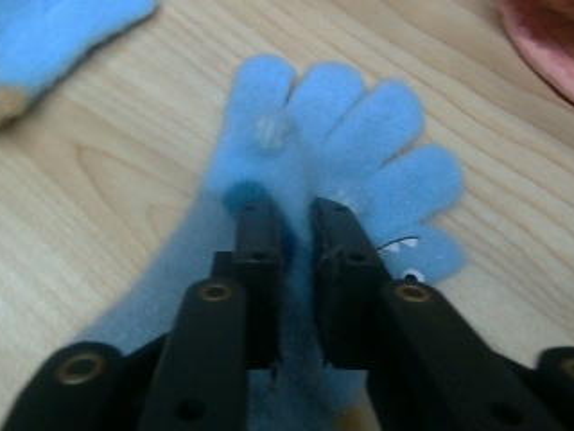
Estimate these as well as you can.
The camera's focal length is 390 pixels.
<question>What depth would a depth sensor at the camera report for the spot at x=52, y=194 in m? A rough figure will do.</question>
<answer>0.11 m.</answer>
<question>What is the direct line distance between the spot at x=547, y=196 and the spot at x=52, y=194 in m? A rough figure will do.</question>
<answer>0.15 m.</answer>
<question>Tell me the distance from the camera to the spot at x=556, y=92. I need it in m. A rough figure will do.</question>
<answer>0.14 m.</answer>
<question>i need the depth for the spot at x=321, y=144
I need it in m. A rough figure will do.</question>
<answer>0.11 m.</answer>
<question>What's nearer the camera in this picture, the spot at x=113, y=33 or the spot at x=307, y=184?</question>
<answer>The spot at x=307, y=184.</answer>
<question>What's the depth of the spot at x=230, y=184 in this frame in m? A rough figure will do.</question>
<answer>0.10 m.</answer>
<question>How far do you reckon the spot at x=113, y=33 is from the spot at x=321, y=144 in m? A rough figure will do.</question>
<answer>0.08 m.</answer>
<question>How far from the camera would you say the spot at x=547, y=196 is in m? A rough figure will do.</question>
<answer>0.13 m.</answer>
